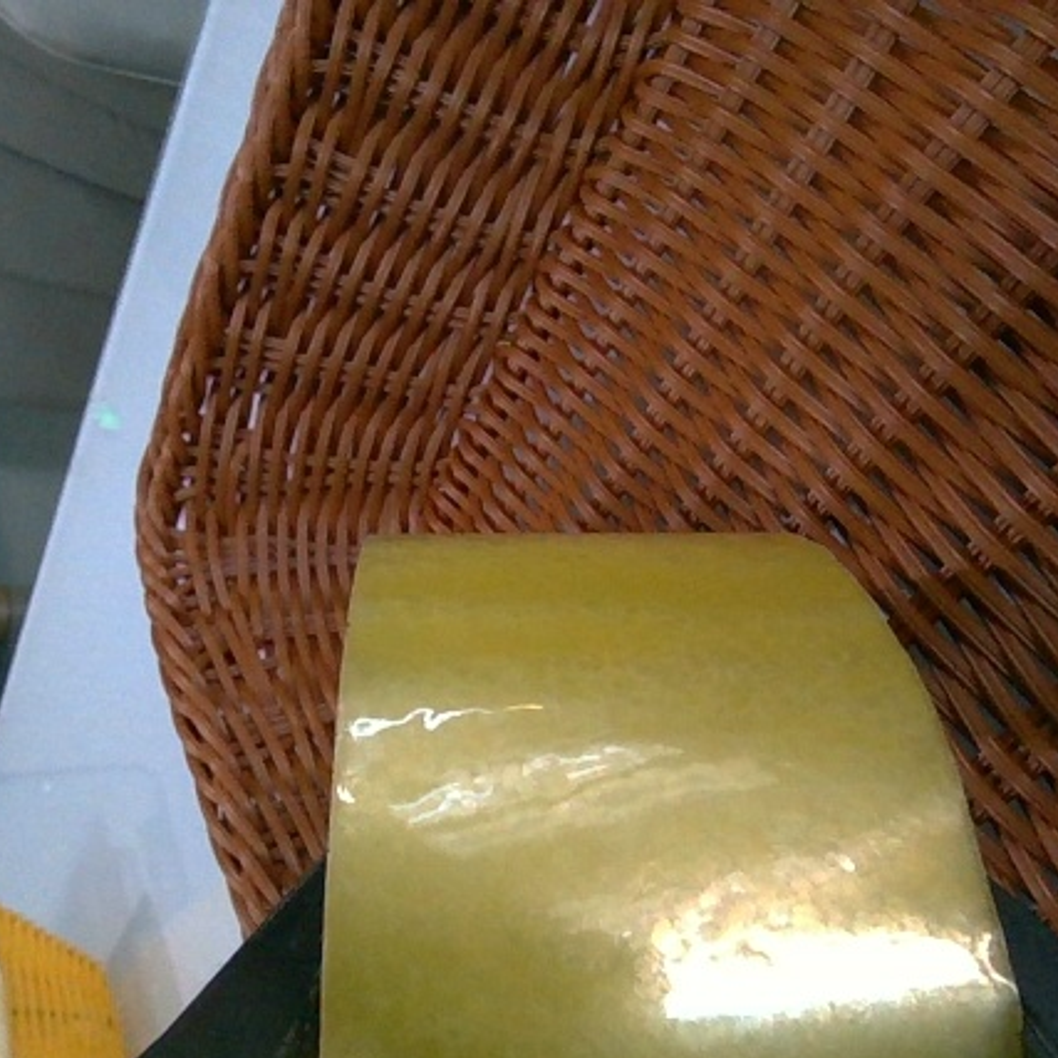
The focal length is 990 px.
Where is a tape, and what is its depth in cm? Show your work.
Pixel: (650, 843)
Opposite edges: (328, 862), (979, 862)
Size in pixels = 979 - 328 = 651 px
Physical size ≈ 4.9 cm
Distance from the camera = focal length * physical size / size in pixels = 990 * 4.9 / 651 = 7.5 cm
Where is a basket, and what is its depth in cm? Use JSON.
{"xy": [885, 323], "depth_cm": 15.1}
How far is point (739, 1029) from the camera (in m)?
0.07
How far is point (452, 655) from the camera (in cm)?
8.3
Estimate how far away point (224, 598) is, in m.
0.23
